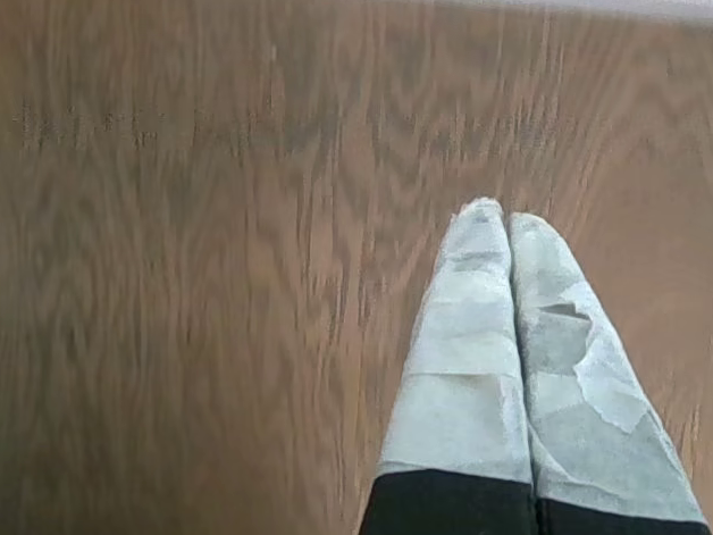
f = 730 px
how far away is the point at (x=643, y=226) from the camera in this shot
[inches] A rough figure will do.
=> roughly 21 in
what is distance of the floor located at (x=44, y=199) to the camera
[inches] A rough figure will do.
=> roughly 23 in
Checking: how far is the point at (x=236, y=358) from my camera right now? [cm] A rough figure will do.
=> roughly 58 cm
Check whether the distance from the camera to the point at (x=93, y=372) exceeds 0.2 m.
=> yes
